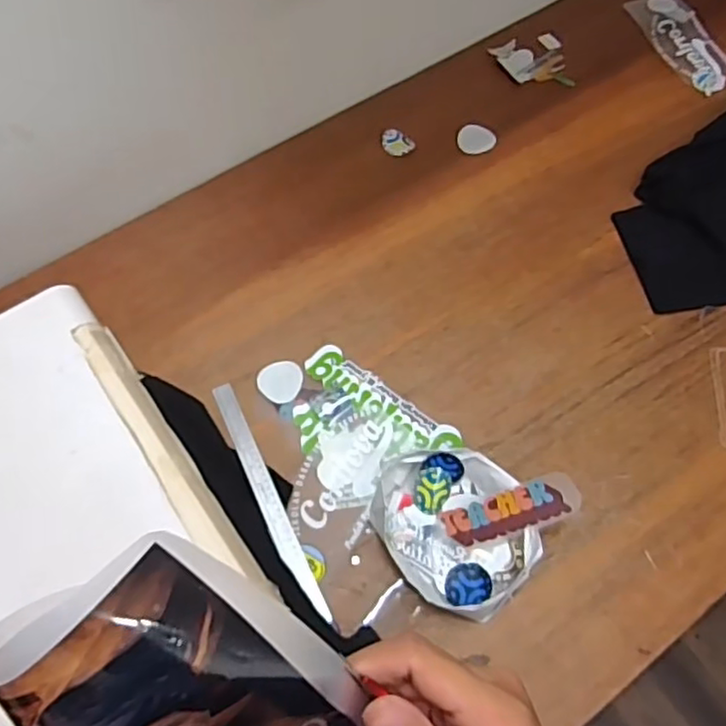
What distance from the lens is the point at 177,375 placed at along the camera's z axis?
2.921 feet

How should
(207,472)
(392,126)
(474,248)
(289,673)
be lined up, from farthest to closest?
1. (392,126)
2. (474,248)
3. (207,472)
4. (289,673)

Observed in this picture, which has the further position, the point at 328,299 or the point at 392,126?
the point at 392,126

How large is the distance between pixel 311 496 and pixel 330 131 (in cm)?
62.2

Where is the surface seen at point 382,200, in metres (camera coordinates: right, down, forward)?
(0.030, -0.257, 1.031)

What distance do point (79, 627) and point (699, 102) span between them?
1.24 metres

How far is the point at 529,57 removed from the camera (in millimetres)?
1176

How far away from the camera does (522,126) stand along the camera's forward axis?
1100 mm

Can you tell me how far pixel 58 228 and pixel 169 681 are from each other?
92.3cm

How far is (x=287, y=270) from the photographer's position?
97.5 centimetres

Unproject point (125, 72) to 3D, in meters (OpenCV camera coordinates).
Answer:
(-0.334, -0.409, 0.910)

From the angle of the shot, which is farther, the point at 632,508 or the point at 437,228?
the point at 437,228

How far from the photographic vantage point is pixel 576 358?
90.1 centimetres

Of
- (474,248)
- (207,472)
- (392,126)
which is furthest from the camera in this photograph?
(392,126)

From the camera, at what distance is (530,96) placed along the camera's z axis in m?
1.13

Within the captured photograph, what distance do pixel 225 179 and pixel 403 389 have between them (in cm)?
47.6

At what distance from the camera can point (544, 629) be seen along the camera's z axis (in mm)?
751

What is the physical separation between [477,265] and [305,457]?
38.7 cm

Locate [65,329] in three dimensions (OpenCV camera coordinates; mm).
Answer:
(-330, -38, 722)

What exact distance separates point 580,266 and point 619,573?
0.43 meters

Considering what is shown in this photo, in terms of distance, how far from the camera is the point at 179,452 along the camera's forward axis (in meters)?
0.68

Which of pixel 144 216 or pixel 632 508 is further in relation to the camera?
pixel 144 216

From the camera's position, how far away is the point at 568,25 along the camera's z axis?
1.21m
